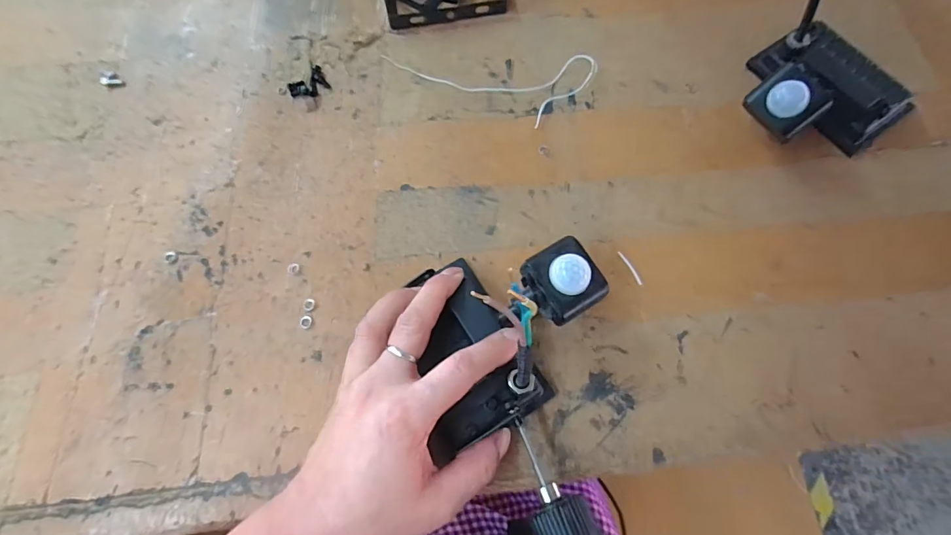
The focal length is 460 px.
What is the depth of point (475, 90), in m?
0.36
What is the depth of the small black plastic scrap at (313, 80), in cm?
36.2
